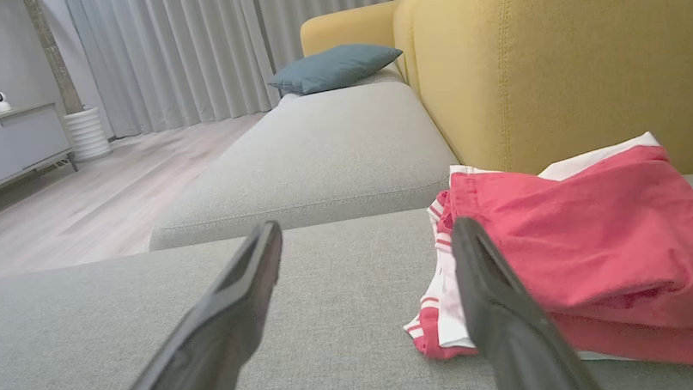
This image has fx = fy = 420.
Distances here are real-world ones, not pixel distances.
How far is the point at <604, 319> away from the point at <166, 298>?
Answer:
I get 0.35 m.
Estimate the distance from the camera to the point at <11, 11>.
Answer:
The depth is 3.07 m.
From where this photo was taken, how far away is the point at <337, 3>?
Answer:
Its depth is about 3.59 m.
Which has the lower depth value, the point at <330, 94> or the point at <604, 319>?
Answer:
the point at <604, 319>
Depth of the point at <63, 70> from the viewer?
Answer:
About 3.26 m from the camera.
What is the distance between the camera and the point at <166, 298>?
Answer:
The camera is 0.39 m from the point at <166, 298>.
